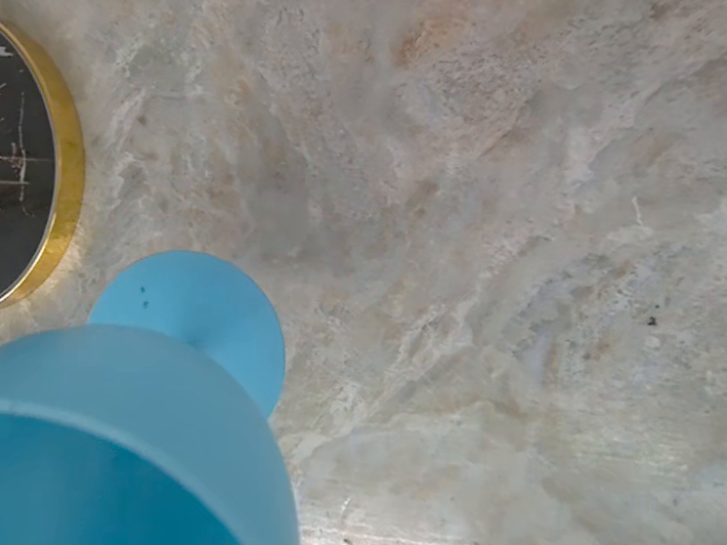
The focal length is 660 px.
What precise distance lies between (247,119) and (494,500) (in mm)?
205

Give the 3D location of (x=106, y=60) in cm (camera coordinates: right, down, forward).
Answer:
(-13.2, -10.1, 32.2)

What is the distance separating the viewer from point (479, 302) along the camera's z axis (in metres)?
0.305

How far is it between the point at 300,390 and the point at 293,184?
0.310ft

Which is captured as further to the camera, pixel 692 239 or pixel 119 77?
pixel 119 77

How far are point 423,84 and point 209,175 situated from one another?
0.363 feet

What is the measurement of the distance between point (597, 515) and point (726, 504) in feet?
0.170

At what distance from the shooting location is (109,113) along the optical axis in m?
0.324

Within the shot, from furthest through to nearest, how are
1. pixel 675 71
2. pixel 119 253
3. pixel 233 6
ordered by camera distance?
pixel 119 253, pixel 233 6, pixel 675 71

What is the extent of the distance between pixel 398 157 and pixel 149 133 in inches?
4.96

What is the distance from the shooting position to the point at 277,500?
0.102 m

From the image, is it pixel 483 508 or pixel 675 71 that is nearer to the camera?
pixel 675 71

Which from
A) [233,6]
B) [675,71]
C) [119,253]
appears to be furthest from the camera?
[119,253]

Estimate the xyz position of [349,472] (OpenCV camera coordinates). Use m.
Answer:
(-0.009, 0.091, 0.323)

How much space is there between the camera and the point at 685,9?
28.0 cm

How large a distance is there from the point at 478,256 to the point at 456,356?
0.145ft

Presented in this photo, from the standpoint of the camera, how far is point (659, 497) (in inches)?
11.85

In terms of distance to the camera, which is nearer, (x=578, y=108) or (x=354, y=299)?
(x=578, y=108)

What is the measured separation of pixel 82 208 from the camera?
0.332 meters

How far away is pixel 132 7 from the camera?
12.47 inches

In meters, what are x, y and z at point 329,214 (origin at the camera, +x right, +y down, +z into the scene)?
(-0.019, -0.026, 0.312)

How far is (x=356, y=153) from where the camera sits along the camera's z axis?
0.307m

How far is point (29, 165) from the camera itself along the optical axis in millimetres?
312
